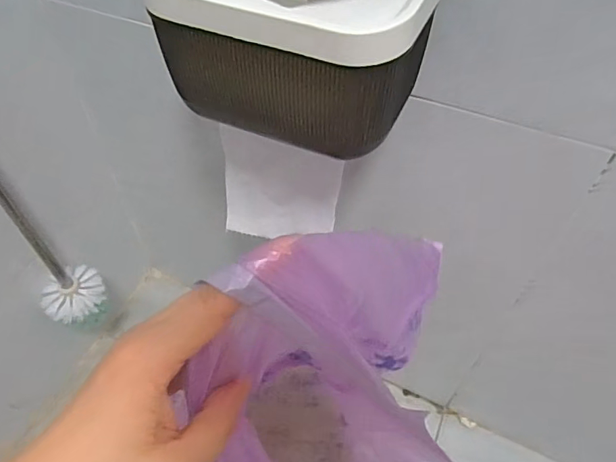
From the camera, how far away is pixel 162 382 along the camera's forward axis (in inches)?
7.73

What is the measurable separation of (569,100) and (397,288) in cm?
19.1

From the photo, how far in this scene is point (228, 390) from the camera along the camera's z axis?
0.230 metres

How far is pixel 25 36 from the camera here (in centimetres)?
53.5

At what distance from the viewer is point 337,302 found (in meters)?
0.253

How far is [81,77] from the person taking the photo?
0.616 metres

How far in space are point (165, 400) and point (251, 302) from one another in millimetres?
53

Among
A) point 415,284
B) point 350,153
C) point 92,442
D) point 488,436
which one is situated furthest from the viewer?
point 488,436

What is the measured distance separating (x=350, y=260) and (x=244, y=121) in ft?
0.473

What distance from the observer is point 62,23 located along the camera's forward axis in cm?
56.0

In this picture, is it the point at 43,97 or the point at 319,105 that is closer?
the point at 319,105

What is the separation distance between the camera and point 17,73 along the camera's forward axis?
1.818 ft

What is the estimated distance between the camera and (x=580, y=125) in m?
0.372

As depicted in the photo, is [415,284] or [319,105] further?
[415,284]

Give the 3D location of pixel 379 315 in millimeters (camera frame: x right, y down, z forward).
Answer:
(45, 53, 313)

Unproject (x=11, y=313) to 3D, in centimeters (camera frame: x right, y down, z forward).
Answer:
(-39.9, 11.1, 65.2)

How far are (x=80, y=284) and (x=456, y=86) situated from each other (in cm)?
58.0

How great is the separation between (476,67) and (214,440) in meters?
0.321

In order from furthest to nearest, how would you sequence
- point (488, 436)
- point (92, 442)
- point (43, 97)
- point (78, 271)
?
point (488, 436) → point (78, 271) → point (43, 97) → point (92, 442)

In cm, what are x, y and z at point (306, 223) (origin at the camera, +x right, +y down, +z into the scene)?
(-0.1, -0.8, 48.8)

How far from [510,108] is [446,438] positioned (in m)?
0.592

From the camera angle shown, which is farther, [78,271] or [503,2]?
[78,271]

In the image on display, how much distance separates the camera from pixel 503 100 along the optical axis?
38.6 cm
